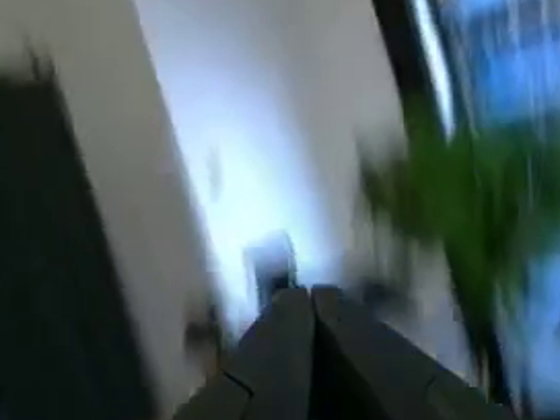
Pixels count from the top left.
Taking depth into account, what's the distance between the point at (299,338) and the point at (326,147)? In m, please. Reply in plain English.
Straight line: 2.73 m.
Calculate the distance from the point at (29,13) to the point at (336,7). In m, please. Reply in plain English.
It's about 1.22 m.
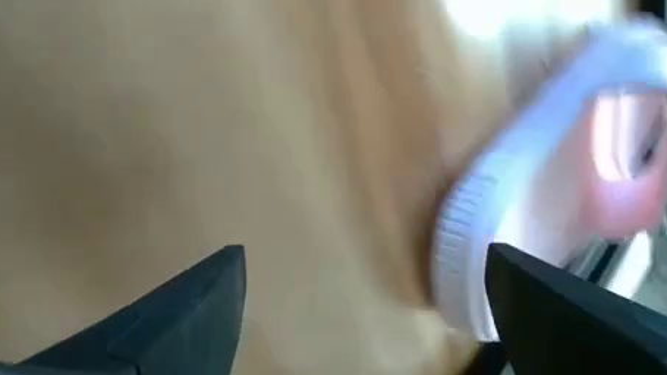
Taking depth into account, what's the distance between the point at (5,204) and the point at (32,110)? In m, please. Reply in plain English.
Straight line: 0.02 m.
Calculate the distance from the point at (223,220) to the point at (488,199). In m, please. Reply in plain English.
It's about 0.12 m.
